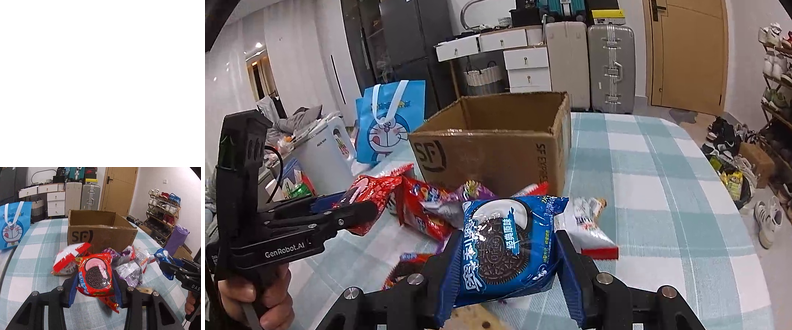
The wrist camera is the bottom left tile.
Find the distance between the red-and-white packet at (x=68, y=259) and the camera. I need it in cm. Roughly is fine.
14 centimetres
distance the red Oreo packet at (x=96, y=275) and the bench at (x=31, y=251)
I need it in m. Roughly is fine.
0.27 metres
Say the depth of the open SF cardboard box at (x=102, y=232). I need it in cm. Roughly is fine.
22 centimetres
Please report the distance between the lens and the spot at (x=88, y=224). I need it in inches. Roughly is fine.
14 inches
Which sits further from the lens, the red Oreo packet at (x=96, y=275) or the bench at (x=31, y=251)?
The bench
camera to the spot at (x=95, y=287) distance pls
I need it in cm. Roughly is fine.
9 centimetres
